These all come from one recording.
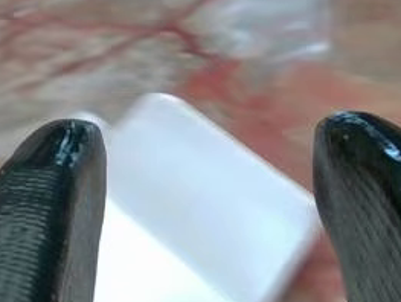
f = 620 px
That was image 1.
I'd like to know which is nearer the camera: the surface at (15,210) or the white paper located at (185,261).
The surface at (15,210).

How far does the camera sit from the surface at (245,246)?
242 mm.

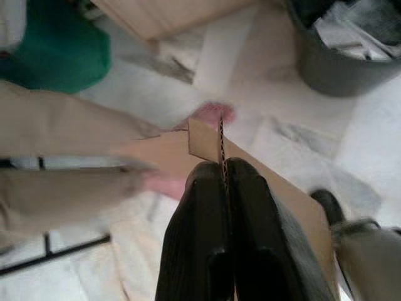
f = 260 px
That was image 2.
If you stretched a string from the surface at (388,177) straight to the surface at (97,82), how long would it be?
895 mm.

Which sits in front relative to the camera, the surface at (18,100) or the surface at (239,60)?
The surface at (18,100).

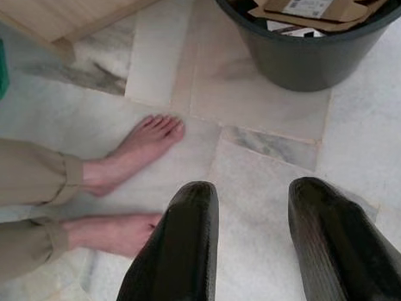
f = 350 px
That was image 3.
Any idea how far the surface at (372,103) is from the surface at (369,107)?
11 mm.

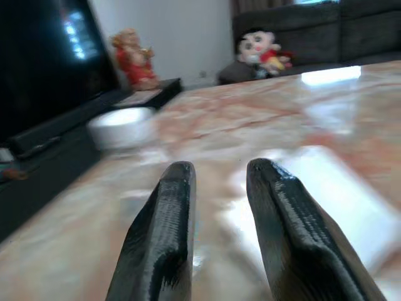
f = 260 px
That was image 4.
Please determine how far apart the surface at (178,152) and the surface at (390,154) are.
286 mm.

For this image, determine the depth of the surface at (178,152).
422 mm.

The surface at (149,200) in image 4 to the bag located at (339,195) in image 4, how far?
170 mm.

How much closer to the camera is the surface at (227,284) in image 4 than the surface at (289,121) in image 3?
478 mm.

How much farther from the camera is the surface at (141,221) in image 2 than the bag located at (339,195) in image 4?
593 mm.

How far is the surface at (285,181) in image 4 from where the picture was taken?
73 mm.

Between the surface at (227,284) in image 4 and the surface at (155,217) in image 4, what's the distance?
157 mm.

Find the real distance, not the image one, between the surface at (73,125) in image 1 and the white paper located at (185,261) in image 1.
149 mm.

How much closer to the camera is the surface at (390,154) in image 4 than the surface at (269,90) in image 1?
103 mm.

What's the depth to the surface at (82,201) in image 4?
351 mm.

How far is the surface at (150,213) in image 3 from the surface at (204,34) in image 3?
389 mm.

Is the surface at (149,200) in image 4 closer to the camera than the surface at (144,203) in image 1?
Yes.

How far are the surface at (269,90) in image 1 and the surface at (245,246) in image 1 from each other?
171 mm.

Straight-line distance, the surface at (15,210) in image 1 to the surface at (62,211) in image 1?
5 mm.

